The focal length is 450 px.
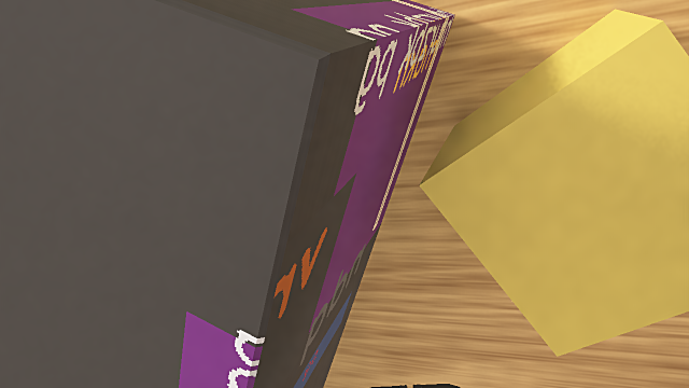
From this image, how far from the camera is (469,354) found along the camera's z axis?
15.5 cm

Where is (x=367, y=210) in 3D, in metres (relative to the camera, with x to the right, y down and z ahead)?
(0.006, 0.004, 0.108)

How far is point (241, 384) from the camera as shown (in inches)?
2.75

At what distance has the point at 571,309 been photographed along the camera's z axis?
8.6 centimetres

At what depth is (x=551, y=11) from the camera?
0.352ft

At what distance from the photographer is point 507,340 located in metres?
0.147

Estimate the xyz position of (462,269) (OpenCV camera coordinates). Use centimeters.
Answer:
(3.8, 2.4, 14.3)

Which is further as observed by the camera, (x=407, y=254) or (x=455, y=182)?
(x=407, y=254)

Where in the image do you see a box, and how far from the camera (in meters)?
(197, 182), 0.057 meters

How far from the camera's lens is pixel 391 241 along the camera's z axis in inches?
5.86

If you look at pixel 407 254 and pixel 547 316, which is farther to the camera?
pixel 407 254

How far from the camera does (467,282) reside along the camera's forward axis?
144mm

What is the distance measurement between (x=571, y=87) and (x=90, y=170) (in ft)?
0.242

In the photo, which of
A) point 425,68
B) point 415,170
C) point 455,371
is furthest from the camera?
point 455,371

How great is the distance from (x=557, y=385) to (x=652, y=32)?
122 mm

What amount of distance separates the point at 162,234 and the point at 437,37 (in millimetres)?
74

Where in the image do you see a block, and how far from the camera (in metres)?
[580,184], 0.077 metres

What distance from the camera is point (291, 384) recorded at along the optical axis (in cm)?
10.5
